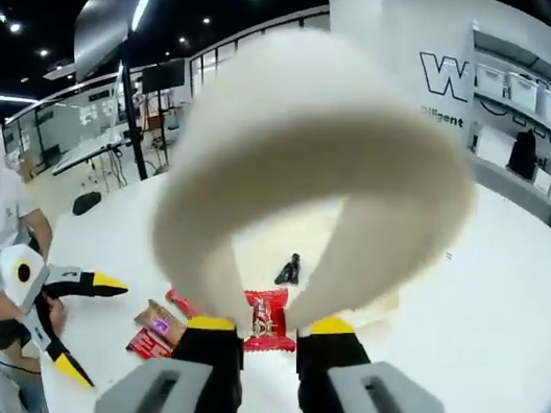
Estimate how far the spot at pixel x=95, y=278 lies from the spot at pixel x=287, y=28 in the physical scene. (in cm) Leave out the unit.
416.5
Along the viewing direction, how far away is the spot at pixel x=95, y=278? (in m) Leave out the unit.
0.197
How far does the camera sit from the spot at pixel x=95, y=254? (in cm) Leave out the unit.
29.5
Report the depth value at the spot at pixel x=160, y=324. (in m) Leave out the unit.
0.190
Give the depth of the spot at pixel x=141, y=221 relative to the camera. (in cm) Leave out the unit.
39.2
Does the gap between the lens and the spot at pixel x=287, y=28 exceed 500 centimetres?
No
